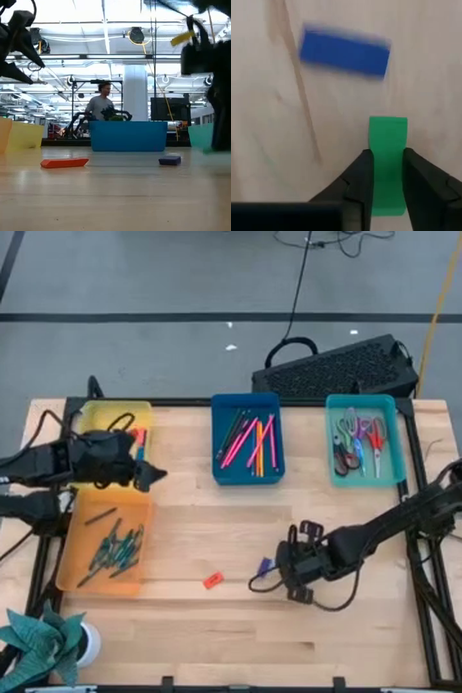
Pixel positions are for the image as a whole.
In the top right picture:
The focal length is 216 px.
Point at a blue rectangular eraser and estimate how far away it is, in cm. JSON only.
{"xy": [344, 52], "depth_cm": 12.0}
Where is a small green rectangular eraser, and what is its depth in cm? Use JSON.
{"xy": [387, 156], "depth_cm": 10.1}
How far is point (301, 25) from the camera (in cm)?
12.1
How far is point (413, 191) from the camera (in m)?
0.083
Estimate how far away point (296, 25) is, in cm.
12.1
